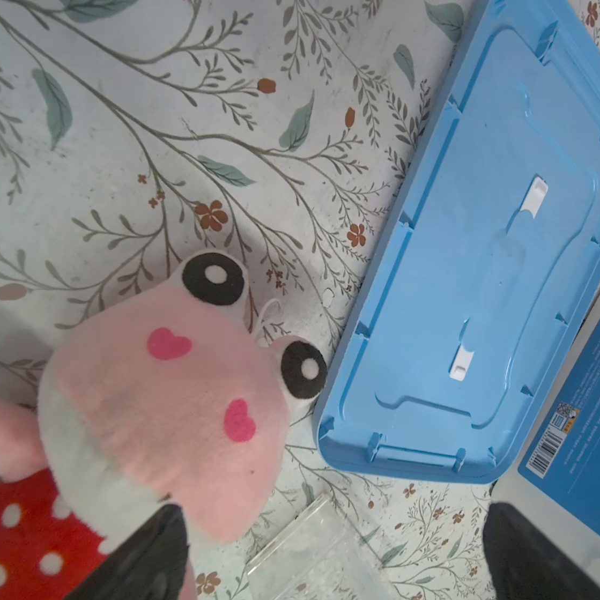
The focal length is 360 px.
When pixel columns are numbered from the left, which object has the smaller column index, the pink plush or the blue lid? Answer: the pink plush
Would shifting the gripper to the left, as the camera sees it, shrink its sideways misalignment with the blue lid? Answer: no
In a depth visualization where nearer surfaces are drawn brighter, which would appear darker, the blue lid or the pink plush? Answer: the blue lid
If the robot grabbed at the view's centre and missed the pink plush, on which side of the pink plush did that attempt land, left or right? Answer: right
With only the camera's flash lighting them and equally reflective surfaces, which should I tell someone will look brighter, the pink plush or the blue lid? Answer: the pink plush
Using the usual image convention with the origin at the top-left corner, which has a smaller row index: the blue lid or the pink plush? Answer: the blue lid
